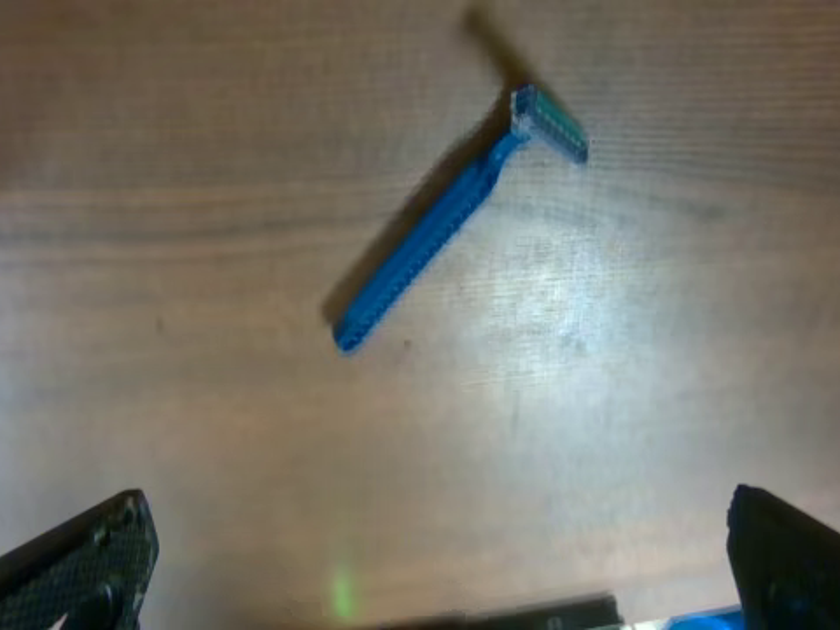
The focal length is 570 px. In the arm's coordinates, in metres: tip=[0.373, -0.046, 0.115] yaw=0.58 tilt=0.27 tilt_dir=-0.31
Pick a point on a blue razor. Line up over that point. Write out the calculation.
Blue razor: pixel (539, 121)
Going straight down, the gripper lands at: (365, 200)
Error right in the picture: about 0.051 m
Error up in the picture: about 0.031 m
Picture right, in the arm's axes = (cos(yaw), sin(yaw)) = (cos(0.58), sin(0.58)) = (0.836, 0.548)
Picture up, in the arm's axes = (-sin(yaw), cos(yaw)) = (-0.548, 0.836)
Move = error right * picture right + error up * picture up = 0.051 * (0.836, 0.548) + 0.031 * (-0.548, 0.836) = (0.026, 0.054) m
New position = tip + move = (0.373, -0.046) + (0.026, 0.054) = (0.399, 0.008) m
Distance to move = sqrt(0.026^2 + 0.054^2) = 0.060 m
Lined up already (within 0.02 m)? 0.060 >= 0.02, so no
